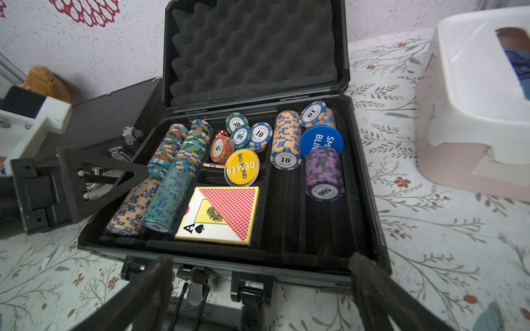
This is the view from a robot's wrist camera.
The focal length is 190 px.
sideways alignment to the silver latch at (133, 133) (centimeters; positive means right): -22
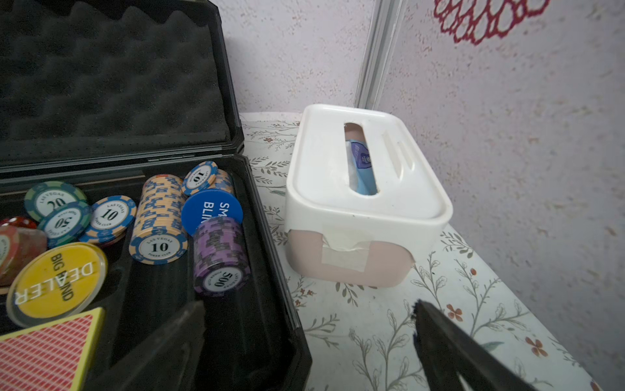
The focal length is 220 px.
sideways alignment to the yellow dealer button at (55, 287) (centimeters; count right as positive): -17
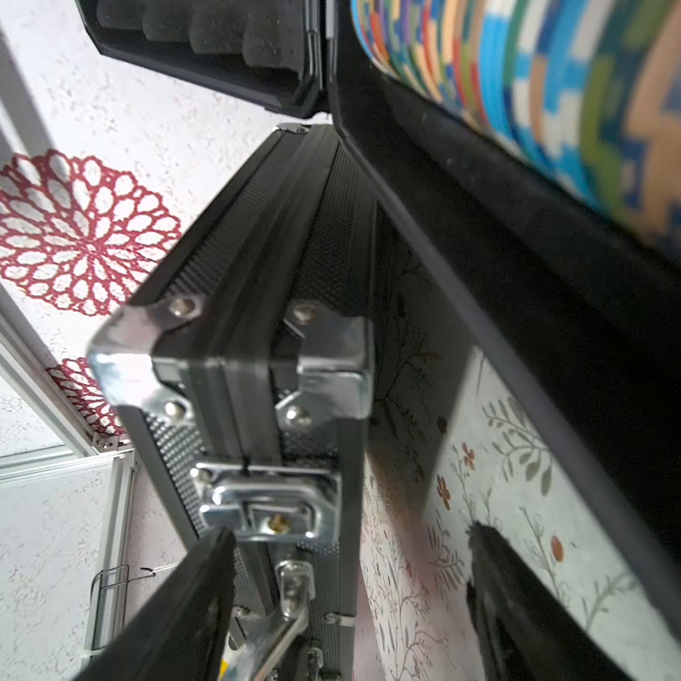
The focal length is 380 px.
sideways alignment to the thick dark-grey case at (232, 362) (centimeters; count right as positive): -3
